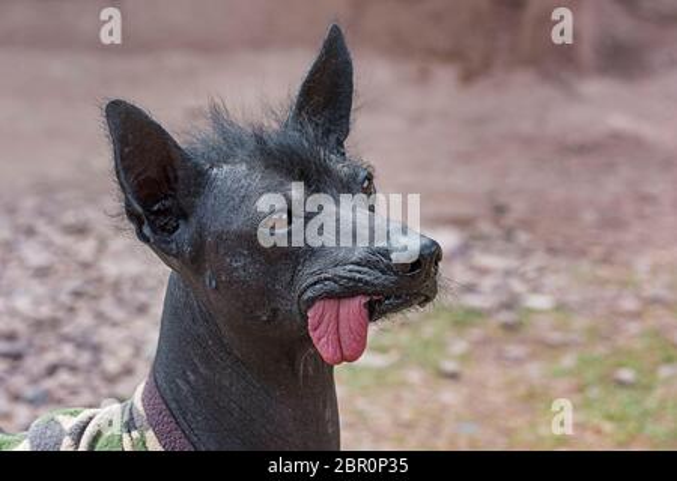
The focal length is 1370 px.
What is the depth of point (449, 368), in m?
5.207
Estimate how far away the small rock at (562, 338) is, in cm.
541.8
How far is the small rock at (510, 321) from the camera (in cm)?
557.8
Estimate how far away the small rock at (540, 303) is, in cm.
575.4
